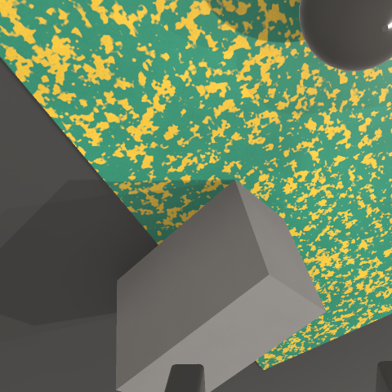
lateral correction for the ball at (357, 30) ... Right
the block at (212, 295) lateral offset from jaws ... 0.03m left
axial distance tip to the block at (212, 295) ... 0.06m
